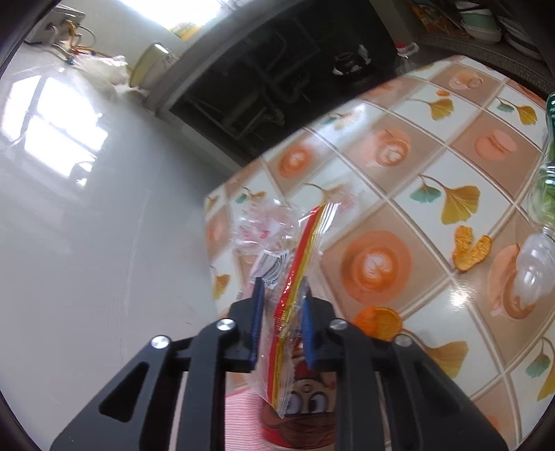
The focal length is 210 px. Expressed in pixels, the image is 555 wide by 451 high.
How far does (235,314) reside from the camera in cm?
8.9

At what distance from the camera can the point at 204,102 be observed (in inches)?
39.81

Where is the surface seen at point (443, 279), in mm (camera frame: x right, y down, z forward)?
(129, 36, 126)

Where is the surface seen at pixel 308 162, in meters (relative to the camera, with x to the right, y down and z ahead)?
(0.043, -0.096, 0.280)

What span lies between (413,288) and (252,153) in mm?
1314

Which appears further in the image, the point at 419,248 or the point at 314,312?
the point at 419,248

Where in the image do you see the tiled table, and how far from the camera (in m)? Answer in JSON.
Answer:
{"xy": [434, 167], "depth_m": 0.163}

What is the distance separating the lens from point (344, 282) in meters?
0.18

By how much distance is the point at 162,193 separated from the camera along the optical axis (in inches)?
15.95

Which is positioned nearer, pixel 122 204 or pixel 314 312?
pixel 314 312

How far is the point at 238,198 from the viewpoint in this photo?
1.170 ft

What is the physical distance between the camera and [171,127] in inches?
27.42

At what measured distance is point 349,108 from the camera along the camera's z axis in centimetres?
27.7

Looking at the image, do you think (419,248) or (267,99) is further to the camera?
(267,99)

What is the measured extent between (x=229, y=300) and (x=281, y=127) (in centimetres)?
122.7

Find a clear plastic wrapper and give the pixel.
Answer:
(295, 264)

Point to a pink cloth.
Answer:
[239, 416]

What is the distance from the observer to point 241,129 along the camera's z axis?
1209 mm

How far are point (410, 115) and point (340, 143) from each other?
10.7 cm

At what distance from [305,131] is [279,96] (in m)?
0.93

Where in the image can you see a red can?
(302,423)
